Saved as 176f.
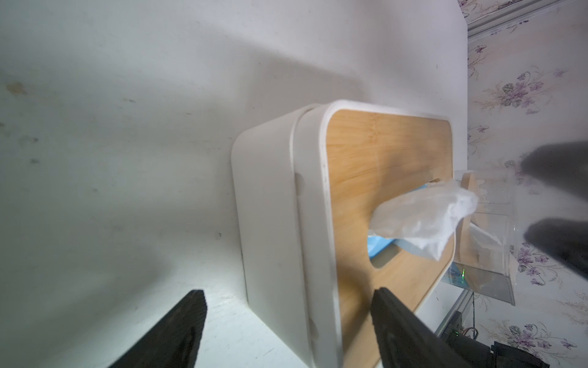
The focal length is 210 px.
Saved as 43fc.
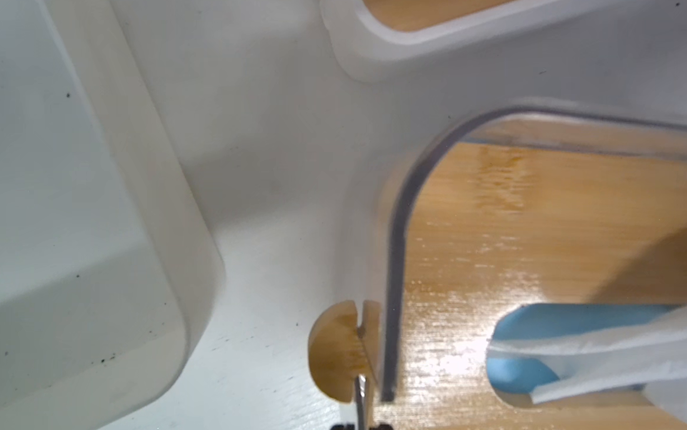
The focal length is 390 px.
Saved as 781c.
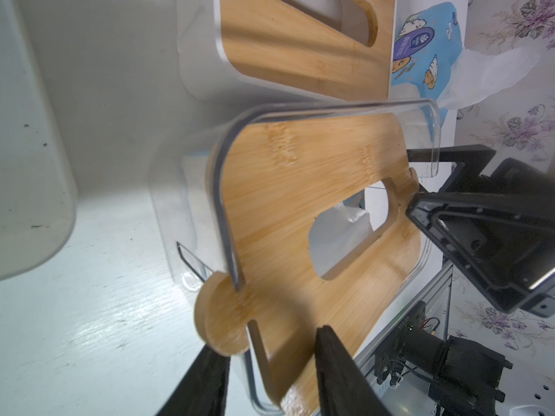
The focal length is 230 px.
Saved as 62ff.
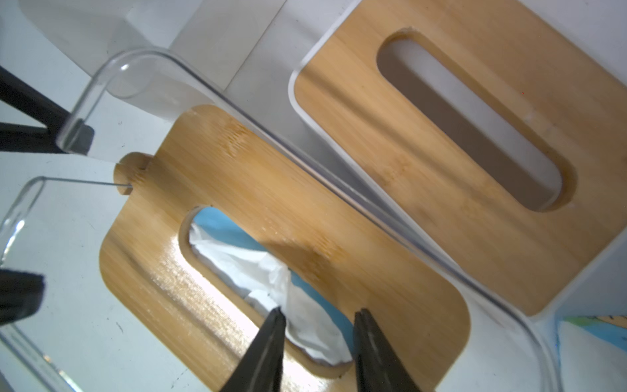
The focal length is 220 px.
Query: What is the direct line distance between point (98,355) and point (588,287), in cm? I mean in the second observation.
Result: approx. 18.6 cm
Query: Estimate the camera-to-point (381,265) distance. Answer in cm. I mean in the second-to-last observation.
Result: approx. 14.2 cm
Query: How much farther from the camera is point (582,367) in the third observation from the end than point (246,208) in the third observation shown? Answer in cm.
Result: 3.2 cm
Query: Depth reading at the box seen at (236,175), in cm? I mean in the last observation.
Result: approx. 10.9 cm
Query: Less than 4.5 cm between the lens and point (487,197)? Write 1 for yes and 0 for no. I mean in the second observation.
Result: 0
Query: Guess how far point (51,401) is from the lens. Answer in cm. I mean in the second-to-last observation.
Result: approx. 13.6 cm
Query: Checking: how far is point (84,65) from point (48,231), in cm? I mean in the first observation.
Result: approx. 6.5 cm
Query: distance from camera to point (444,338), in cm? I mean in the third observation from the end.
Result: approx. 10.6 cm
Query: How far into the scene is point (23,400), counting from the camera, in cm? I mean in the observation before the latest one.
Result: approx. 12.8 cm
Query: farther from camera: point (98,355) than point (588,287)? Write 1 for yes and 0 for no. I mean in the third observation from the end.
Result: 1
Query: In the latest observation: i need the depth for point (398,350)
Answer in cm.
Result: approx. 9.6 cm
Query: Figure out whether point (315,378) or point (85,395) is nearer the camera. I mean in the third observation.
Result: point (315,378)
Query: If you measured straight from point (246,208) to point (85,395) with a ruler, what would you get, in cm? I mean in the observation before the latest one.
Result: approx. 17.2 cm
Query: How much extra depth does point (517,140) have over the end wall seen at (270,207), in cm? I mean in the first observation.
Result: approx. 50.8 cm
